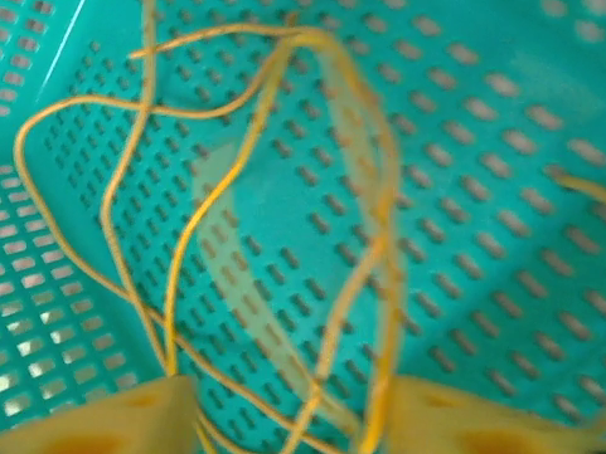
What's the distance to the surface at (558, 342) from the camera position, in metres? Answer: The surface at (558, 342) sits about 0.137 metres away.
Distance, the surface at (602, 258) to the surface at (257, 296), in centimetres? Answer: Roughly 11.5 centimetres.
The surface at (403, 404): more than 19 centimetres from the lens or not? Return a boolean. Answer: false
